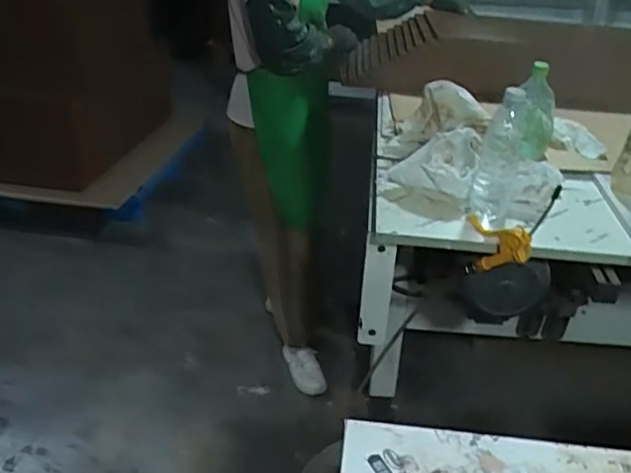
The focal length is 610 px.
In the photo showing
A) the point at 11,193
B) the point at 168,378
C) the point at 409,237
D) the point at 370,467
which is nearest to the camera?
the point at 370,467

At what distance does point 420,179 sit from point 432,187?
0.056 metres

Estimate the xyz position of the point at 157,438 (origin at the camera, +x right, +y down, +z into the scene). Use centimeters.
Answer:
(-41.6, 53.5, 163.2)

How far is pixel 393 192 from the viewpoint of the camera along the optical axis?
3.564 ft

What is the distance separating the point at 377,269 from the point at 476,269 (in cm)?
16.6

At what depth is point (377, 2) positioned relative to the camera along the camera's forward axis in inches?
68.63

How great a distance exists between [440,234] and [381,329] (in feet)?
0.750

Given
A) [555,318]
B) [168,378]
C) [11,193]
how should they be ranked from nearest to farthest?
1. [555,318]
2. [168,378]
3. [11,193]

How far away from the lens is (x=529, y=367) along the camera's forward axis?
193.4cm

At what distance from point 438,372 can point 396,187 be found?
40.88 inches

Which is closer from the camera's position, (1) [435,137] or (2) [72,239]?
(1) [435,137]

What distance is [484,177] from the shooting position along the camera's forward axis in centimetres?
102.7

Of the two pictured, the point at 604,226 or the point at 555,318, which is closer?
the point at 604,226

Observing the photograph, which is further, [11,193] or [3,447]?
[11,193]

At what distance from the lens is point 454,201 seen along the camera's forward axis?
1.037 meters

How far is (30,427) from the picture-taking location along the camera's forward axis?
1.671 m

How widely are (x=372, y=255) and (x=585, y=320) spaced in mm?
830

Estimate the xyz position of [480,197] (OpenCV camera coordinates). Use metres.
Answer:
(0.289, -0.069, 1.046)

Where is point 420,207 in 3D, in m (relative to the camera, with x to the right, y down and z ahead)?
(0.188, -0.052, 1.068)

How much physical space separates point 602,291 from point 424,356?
97.6 cm

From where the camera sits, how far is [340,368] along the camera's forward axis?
5.972 ft

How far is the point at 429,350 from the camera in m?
1.947

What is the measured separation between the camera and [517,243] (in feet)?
2.949
